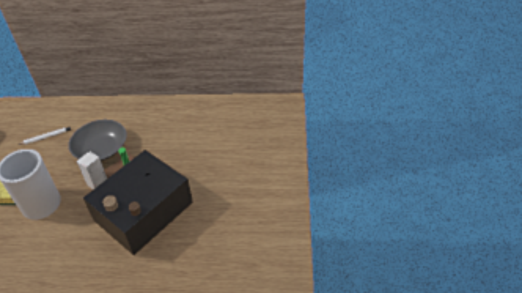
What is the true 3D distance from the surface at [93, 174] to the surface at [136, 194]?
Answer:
12.0cm.
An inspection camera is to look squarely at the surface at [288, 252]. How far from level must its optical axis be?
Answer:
90°.
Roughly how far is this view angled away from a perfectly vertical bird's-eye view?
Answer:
44°.
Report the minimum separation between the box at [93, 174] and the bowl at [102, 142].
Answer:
1.4cm.
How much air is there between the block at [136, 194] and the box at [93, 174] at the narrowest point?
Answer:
5.0cm.
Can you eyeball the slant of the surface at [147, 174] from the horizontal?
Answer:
0°.
